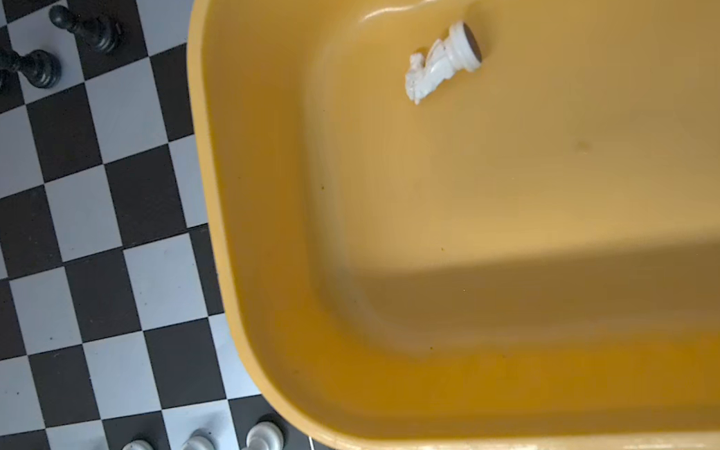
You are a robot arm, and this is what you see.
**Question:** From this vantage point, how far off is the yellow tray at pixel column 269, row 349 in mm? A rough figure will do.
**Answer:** about 159 mm

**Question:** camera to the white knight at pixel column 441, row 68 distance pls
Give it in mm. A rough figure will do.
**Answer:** about 180 mm

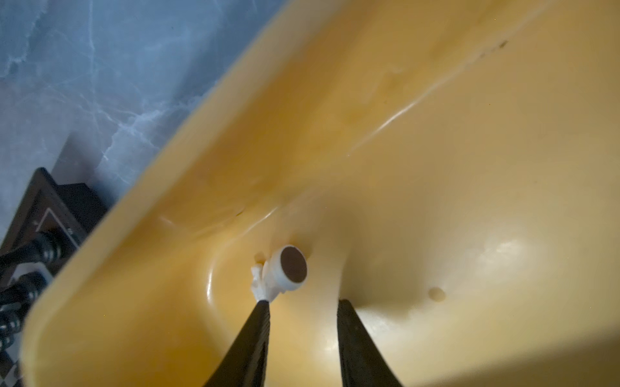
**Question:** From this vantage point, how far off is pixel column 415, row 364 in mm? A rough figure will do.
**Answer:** about 95 mm

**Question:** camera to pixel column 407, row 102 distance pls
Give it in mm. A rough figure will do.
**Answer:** about 77 mm

